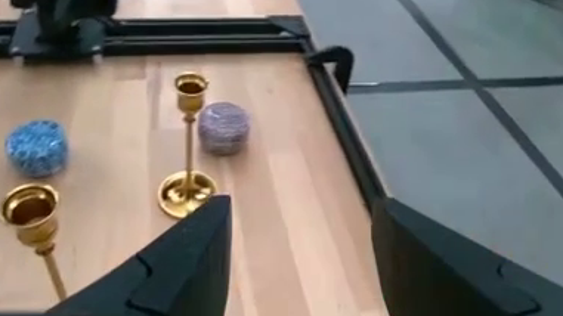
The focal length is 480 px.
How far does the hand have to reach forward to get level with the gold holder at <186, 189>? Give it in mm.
375
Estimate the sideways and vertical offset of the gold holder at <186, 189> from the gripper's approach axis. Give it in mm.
left by 94; down by 184
